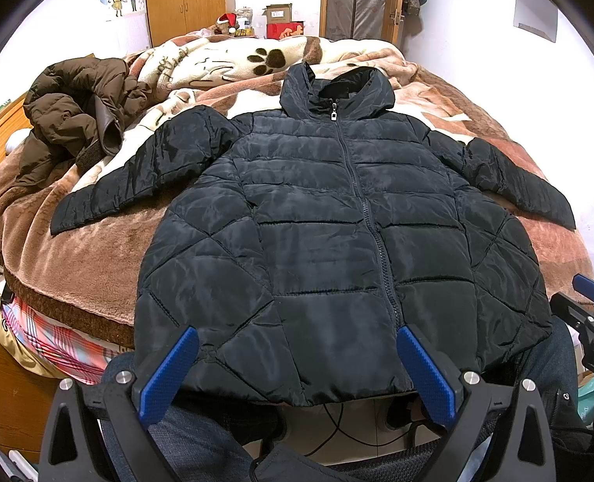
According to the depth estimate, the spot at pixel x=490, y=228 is 26.3cm from the camera.
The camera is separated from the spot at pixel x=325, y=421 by 49.3cm.
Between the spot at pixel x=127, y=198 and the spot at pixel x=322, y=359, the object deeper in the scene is the spot at pixel x=127, y=198.
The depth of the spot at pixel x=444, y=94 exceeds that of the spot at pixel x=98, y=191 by 34.1cm.
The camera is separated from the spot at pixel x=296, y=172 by 34.4cm.
